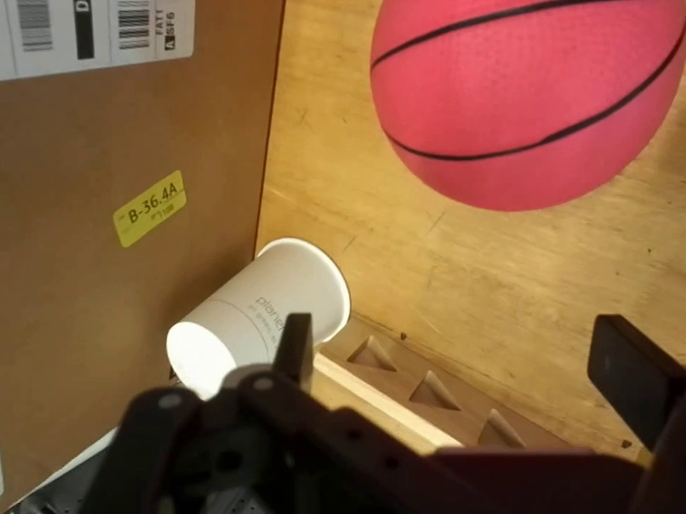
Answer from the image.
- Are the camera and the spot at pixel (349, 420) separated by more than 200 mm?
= no
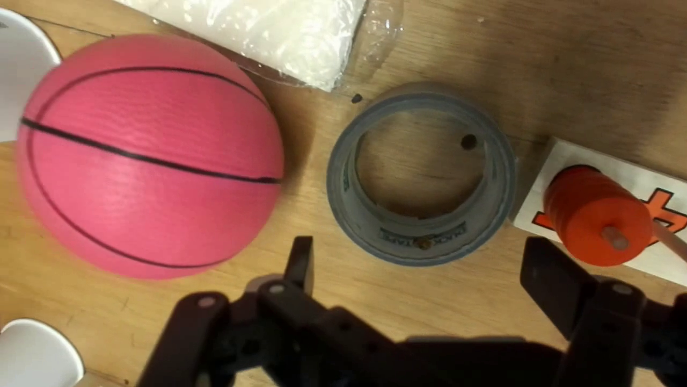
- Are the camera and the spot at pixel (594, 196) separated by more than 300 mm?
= no
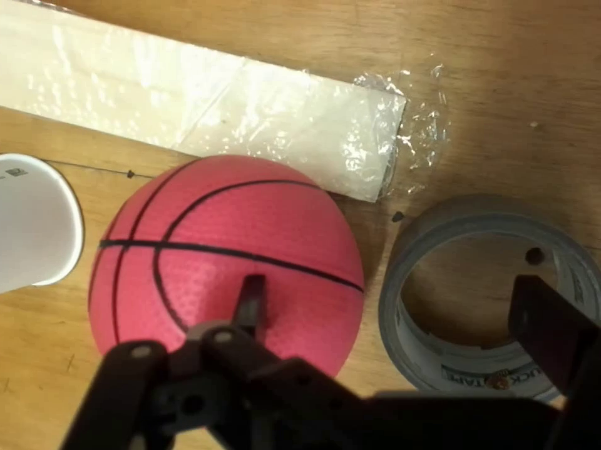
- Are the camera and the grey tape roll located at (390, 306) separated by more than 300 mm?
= no
